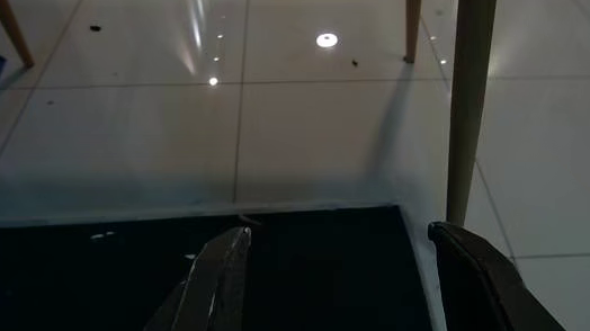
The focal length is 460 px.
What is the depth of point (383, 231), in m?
0.962
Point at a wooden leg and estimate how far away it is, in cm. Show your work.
Pixel: (474, 66)
Endpoints: (454, 64), (488, 68)
Size in pixels = √((488 - 454)² + (68 - 64)²) = 34 px
Actual size ≈ 4.6 cm
Depth = focal length × actual size / size in pixels = 460 × 4.6 / 34 = 62.2 cm
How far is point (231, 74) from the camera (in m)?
1.312
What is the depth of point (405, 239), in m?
0.950
